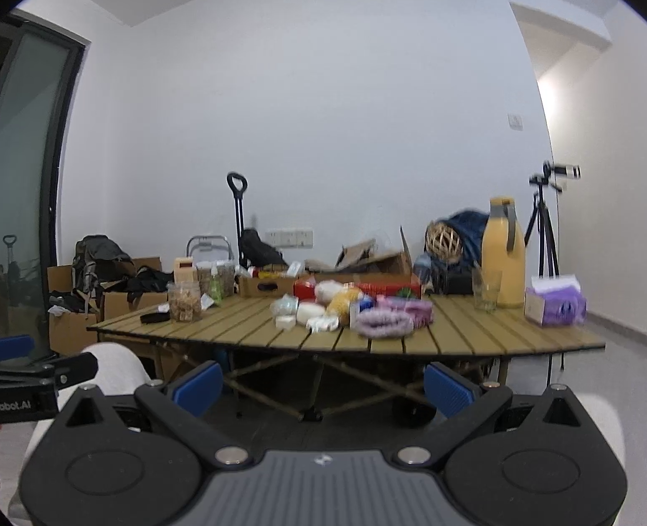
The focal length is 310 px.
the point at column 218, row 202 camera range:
170.4 cm
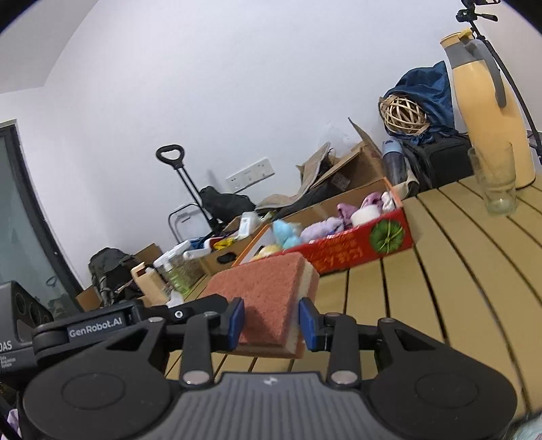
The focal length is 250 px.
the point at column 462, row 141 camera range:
57.8 cm
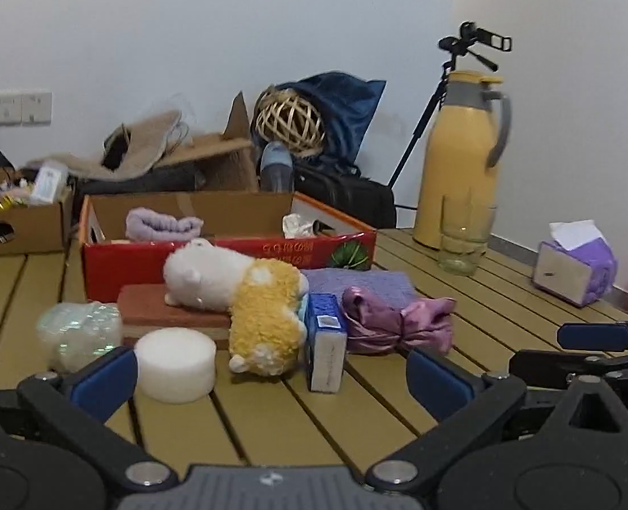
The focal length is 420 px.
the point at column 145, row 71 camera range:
100.9 cm
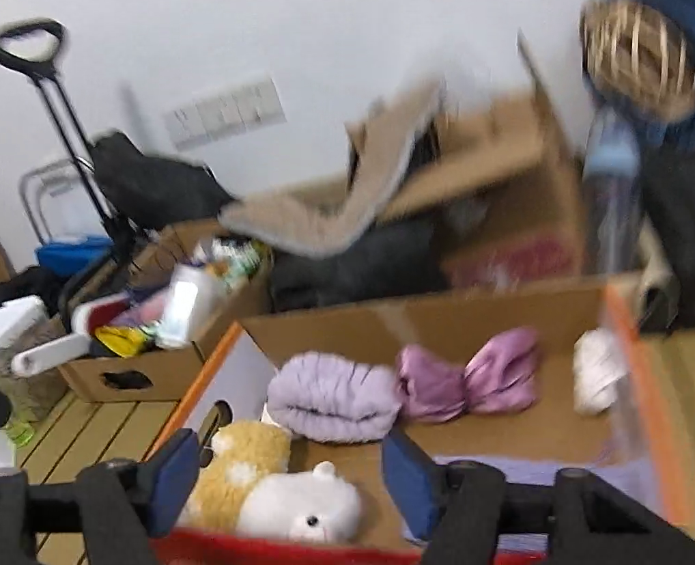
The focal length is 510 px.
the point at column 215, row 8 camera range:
86.2 cm
